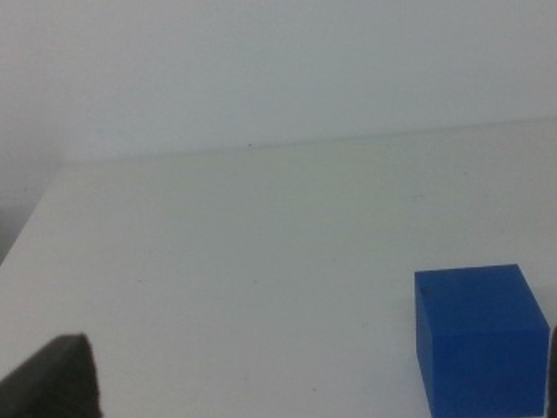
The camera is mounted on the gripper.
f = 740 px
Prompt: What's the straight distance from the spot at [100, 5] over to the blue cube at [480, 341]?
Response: about 42.1 cm

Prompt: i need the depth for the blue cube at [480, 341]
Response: about 32.4 cm

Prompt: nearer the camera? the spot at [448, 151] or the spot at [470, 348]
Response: the spot at [470, 348]

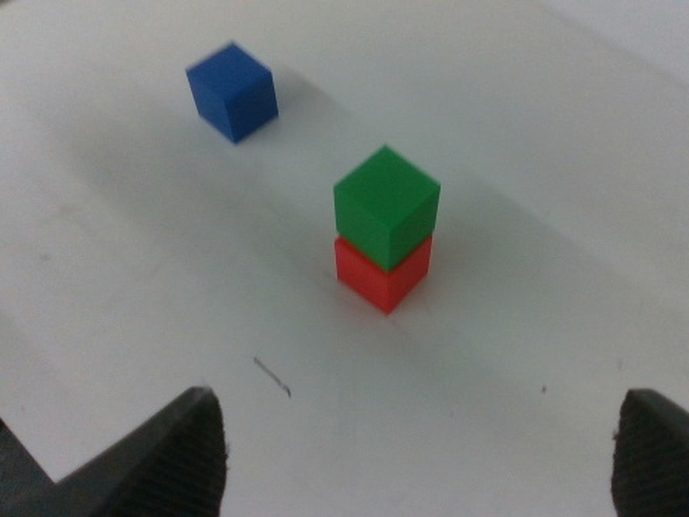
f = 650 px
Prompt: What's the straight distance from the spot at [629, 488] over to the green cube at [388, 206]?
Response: about 30.8 cm

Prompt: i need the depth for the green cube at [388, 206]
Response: about 40.8 cm

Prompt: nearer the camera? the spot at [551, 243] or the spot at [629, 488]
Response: the spot at [629, 488]

